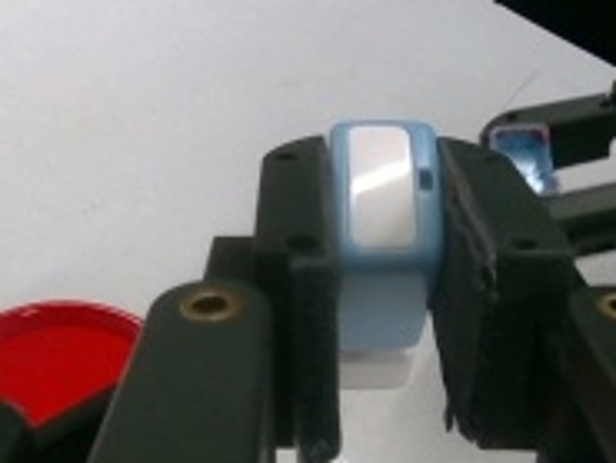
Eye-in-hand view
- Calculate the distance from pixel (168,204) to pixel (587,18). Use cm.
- roughly 51.2 cm
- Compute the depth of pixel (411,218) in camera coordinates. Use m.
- Close to 0.102 m.
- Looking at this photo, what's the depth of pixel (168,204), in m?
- Its depth is about 0.273 m.
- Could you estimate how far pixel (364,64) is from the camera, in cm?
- 38.6 cm, roughly.
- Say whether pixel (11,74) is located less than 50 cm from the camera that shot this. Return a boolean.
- True
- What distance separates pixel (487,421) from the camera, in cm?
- It's 9.0 cm away.
